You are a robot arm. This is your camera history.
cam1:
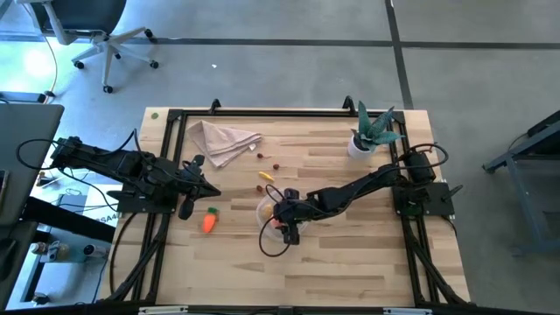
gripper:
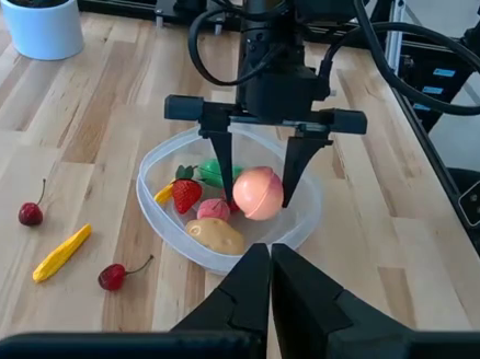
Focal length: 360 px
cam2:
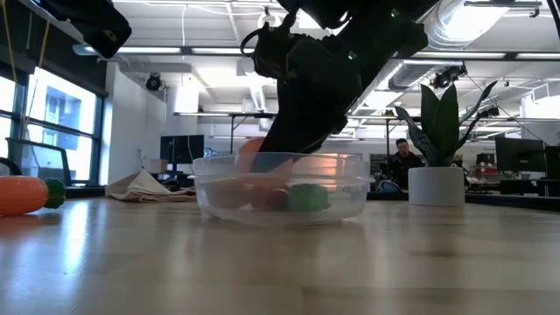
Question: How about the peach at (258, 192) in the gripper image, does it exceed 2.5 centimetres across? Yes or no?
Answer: Yes

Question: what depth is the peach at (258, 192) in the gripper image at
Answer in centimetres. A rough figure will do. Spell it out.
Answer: Thirty-three centimetres

